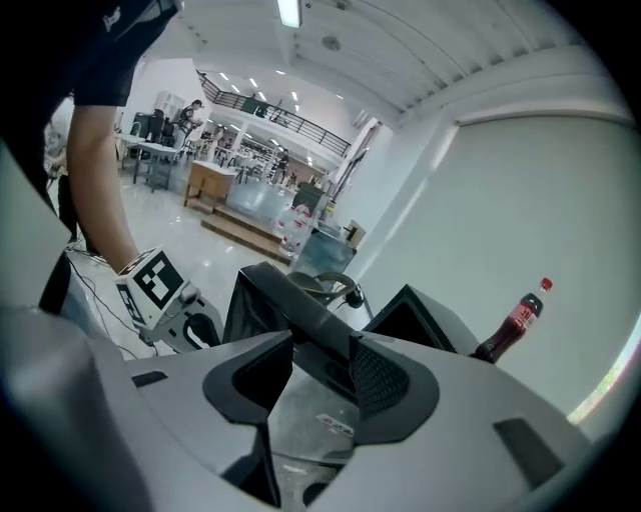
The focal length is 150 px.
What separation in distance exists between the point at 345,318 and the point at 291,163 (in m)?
6.238

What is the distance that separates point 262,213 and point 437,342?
2996mm

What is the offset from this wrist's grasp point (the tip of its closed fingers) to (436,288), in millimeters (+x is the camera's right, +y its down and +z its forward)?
(699, 120, 676)

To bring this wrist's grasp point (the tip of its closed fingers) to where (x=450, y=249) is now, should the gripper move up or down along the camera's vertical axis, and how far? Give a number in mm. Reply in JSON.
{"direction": "up", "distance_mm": 120}

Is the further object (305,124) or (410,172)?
(305,124)

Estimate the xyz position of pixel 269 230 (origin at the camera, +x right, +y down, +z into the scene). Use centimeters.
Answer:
(-82.9, -46.9, 229.1)

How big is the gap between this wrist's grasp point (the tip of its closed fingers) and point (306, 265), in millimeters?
1409

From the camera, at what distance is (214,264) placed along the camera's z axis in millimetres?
1395

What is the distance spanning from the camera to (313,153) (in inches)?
220.53

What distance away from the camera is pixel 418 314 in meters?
0.305

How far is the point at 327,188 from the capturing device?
565.0cm

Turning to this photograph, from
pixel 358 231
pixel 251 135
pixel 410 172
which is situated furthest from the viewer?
pixel 251 135

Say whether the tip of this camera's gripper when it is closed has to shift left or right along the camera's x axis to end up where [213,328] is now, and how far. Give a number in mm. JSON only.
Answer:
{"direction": "left", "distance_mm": 178}

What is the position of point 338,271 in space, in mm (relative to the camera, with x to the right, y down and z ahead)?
(165, 121, 1576)

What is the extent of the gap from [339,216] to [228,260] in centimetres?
207.3

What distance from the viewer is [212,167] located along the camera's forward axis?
174.2 centimetres

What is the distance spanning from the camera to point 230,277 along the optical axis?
138.6 cm

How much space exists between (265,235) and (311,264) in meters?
1.117

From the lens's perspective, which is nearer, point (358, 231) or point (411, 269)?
point (411, 269)

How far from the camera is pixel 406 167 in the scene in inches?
48.50

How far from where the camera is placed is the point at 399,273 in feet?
3.728

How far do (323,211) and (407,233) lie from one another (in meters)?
2.128

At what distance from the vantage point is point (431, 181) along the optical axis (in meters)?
1.104

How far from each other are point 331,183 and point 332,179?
317 mm

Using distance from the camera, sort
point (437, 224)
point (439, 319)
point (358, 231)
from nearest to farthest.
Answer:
point (439, 319) < point (437, 224) < point (358, 231)

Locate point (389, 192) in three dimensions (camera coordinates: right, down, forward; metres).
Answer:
(0.673, -0.683, 1.373)

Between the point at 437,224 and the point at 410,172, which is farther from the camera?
the point at 410,172
